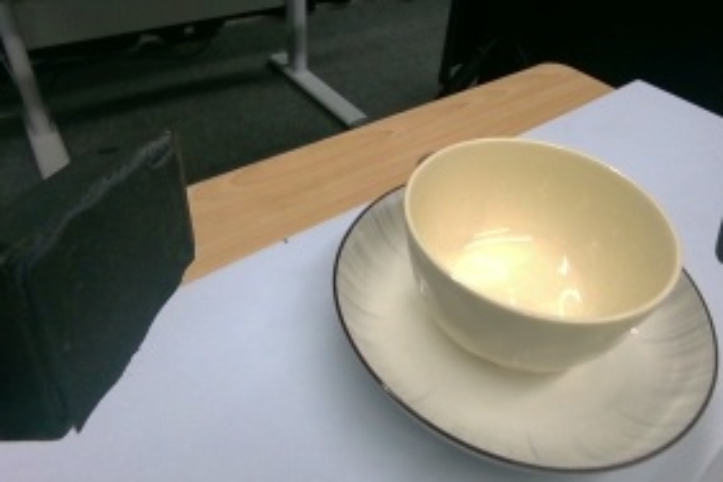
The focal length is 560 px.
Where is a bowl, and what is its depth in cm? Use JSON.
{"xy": [544, 247], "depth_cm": 30.5}
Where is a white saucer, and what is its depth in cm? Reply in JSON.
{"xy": [585, 419], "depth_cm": 23.9}
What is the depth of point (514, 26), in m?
1.25
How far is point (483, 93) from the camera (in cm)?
53.5
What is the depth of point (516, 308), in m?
0.20
